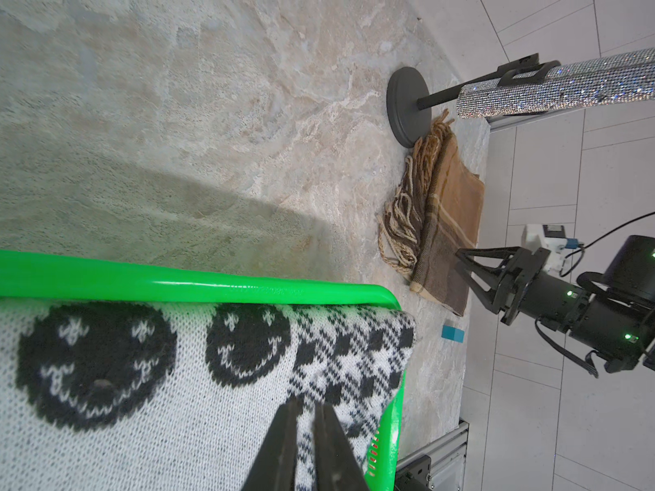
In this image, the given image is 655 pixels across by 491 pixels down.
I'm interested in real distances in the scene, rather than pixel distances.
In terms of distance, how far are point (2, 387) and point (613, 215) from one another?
0.883m

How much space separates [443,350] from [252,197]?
0.521 m

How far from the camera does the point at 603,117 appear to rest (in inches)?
25.11

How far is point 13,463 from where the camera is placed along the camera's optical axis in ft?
0.328

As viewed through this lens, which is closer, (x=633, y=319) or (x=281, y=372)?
(x=281, y=372)

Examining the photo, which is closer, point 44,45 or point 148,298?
point 148,298

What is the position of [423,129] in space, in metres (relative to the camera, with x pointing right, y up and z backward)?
(0.158, 0.179, -0.470)

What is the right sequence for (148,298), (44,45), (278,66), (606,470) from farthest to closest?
(606,470) → (278,66) → (44,45) → (148,298)

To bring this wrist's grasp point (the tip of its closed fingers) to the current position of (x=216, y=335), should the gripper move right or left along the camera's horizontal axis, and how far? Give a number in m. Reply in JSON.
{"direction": "left", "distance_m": 0.061}

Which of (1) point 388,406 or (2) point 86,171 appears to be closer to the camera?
(2) point 86,171

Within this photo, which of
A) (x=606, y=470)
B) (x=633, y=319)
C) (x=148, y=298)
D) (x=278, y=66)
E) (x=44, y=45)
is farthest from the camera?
(x=606, y=470)

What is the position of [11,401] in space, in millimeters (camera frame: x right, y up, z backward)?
(-124, -57, -99)

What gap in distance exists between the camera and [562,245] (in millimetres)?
431

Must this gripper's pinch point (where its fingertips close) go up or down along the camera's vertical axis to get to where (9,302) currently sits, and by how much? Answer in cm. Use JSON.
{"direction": "up", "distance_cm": 3.1}

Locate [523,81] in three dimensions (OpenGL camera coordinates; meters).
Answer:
(0.232, 0.182, -0.345)

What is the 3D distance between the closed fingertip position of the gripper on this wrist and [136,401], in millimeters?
99

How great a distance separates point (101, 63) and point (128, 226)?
0.109m

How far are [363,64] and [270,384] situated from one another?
0.384m

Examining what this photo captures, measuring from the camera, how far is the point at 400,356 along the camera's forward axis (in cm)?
26.2

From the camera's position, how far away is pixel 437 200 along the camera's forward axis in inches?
19.92

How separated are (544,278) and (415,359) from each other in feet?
0.783

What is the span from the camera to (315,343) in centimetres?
20.8

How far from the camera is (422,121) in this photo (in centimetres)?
46.6

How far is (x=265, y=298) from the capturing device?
180 mm

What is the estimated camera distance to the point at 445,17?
0.497 m

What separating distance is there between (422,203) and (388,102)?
171mm

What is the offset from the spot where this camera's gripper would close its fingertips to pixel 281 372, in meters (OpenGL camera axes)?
(-0.028, -0.033, -0.099)
